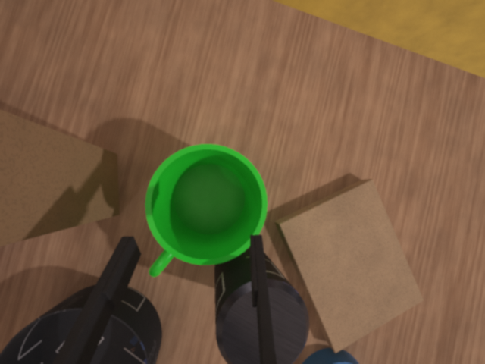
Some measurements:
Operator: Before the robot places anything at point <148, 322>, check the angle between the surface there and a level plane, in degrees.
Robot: 88
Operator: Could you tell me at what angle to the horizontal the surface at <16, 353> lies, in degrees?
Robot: 89
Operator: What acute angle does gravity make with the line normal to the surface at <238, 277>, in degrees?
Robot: 90
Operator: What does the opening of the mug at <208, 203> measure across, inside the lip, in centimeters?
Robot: 9
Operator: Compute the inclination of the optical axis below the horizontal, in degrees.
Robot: 82
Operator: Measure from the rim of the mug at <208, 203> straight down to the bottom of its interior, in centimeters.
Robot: 9
